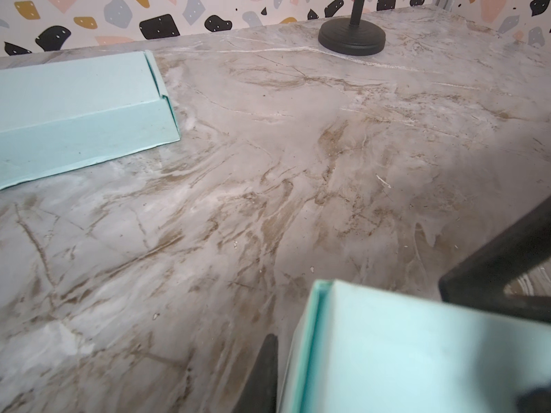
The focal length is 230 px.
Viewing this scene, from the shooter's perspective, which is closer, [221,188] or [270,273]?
[270,273]

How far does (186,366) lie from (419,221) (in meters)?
0.192

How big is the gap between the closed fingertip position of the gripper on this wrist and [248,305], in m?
0.062

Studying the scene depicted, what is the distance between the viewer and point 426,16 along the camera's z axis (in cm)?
50.3

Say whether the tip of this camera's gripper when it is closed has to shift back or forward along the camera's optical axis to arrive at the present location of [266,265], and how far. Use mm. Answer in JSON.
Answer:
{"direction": "forward", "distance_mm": 74}

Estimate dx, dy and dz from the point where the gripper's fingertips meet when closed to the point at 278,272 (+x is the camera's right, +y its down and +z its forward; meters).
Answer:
(-0.004, -0.011, 0.070)

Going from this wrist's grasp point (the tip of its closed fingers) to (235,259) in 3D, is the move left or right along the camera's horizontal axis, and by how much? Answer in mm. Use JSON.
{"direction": "left", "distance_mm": 34}

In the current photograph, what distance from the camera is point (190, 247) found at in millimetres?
175

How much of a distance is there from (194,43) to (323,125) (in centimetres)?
27.3

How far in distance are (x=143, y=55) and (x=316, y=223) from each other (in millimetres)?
255

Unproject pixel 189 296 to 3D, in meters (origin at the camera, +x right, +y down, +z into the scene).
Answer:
(-0.055, 0.055, 0.153)

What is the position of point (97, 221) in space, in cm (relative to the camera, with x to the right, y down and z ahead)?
(-13.6, 1.1, 19.0)

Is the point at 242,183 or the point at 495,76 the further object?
the point at 495,76

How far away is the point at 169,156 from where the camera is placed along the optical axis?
234 millimetres

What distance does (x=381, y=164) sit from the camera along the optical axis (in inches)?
8.88

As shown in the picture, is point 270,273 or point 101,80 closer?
point 270,273

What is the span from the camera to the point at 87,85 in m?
0.229

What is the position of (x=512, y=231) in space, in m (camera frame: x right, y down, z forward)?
(0.063, 0.006, 0.057)

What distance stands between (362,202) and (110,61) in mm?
286

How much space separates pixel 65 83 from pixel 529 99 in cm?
54.5

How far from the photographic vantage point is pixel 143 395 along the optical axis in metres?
0.123

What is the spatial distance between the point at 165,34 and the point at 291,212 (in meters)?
0.424

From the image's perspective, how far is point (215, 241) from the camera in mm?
178

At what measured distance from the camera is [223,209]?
7.67 inches

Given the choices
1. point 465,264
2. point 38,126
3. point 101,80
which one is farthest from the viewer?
point 101,80

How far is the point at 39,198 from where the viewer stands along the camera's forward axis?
20.4 centimetres

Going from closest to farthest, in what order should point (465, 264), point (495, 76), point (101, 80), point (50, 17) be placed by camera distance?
1. point (465, 264)
2. point (101, 80)
3. point (495, 76)
4. point (50, 17)
